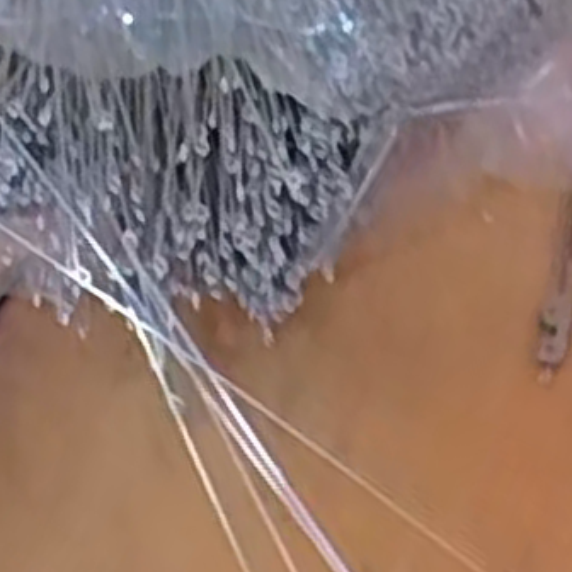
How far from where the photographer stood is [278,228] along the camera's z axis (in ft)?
0.931

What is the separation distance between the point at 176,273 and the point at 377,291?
5.4 cm

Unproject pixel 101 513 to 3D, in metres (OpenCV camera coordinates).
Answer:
(-0.041, 0.049, 0.286)

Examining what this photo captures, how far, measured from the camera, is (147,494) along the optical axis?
286 mm

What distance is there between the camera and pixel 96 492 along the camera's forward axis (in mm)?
289

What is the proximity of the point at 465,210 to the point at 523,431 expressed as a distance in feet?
0.190

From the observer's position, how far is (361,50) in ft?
0.933

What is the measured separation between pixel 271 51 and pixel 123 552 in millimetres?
114

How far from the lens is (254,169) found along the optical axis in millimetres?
284

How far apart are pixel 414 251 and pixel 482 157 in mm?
28

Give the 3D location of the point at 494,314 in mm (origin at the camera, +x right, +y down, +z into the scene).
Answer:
(48, 6, 305)

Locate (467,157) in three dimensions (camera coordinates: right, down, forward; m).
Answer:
(0.044, -0.031, 0.313)

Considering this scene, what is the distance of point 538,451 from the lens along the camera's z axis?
288 millimetres

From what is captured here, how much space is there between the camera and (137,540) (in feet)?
0.920

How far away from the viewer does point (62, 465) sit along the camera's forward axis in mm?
294

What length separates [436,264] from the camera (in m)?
0.314
